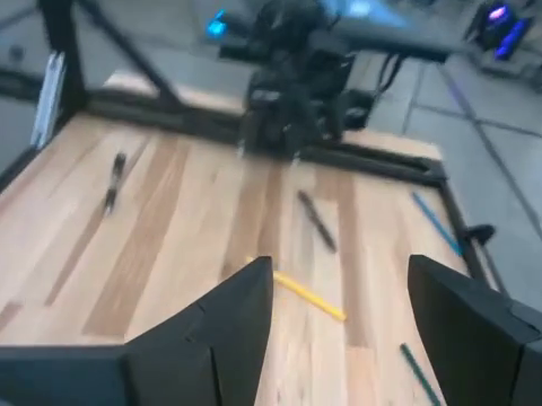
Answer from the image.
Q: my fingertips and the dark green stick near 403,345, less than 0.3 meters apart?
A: no
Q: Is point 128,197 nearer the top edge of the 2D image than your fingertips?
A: yes
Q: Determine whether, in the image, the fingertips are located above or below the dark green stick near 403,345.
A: above
